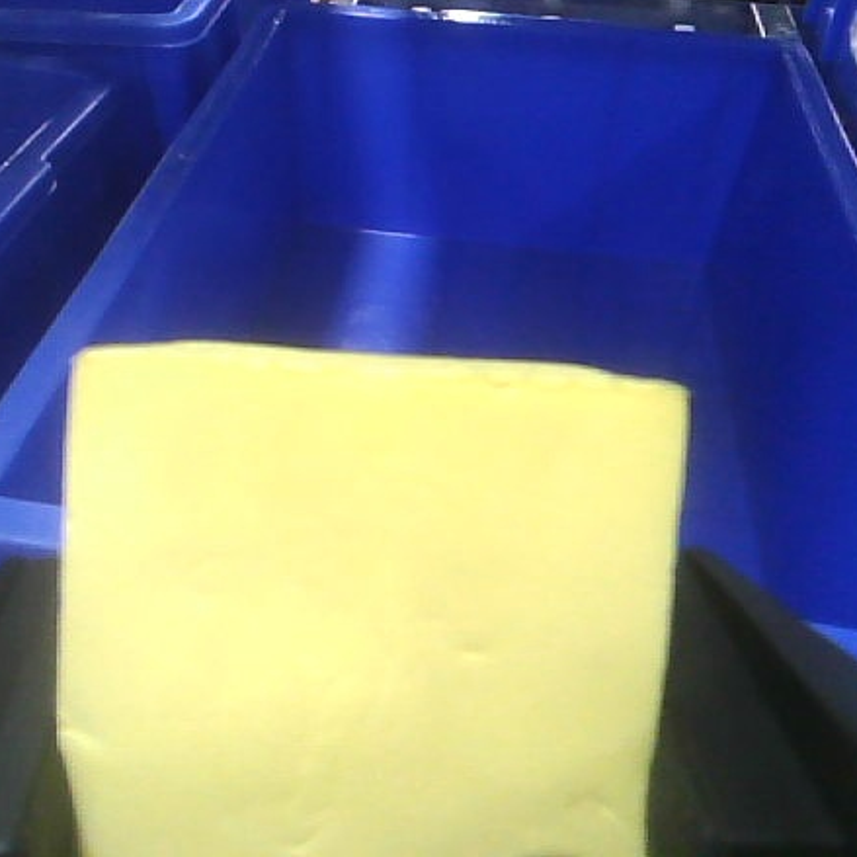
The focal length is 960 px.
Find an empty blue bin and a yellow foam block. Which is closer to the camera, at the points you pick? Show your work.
Empty blue bin: pixel (549, 215), depth ~ 71.0 cm
Yellow foam block: pixel (362, 606), depth ~ 8.4 cm
Depths: 8.4 < 71.0
Closer to the camera: yellow foam block
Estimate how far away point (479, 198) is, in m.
0.71
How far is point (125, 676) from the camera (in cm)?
8.5
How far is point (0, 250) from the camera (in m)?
0.45
